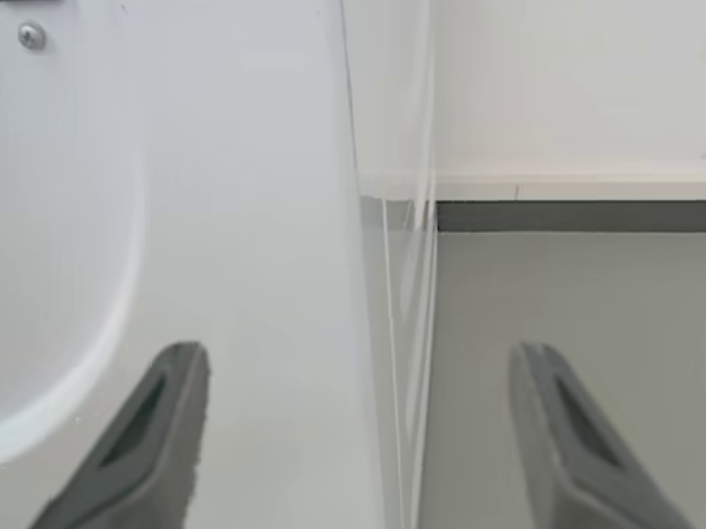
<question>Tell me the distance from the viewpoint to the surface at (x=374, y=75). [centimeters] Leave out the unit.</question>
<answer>27.5</answer>
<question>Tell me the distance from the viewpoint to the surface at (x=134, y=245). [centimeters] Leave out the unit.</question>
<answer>27.6</answer>
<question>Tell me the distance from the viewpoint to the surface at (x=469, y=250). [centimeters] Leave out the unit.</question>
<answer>93.2</answer>
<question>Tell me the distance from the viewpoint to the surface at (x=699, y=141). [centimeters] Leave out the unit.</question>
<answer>85.1</answer>
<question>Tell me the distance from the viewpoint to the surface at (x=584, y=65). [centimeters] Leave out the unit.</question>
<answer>82.4</answer>
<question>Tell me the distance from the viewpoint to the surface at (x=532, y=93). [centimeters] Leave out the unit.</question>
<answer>85.2</answer>
